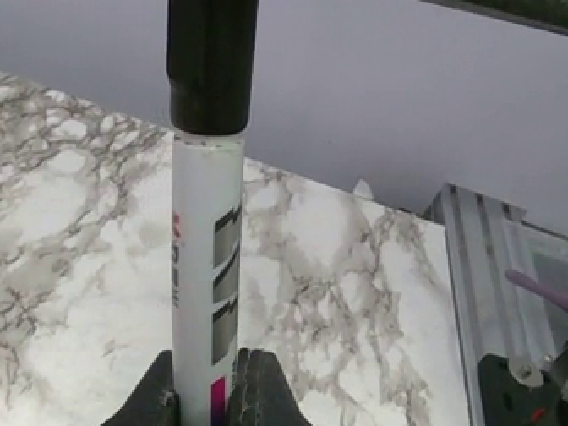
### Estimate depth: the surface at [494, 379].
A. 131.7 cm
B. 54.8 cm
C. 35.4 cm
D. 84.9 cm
B. 54.8 cm

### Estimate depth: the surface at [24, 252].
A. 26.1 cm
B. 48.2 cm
B. 48.2 cm

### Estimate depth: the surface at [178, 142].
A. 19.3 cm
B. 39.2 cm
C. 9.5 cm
C. 9.5 cm

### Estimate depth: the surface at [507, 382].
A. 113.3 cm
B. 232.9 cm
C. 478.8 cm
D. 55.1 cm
D. 55.1 cm

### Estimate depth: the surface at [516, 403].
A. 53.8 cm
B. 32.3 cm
A. 53.8 cm

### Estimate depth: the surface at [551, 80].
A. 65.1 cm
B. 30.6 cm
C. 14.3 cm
A. 65.1 cm

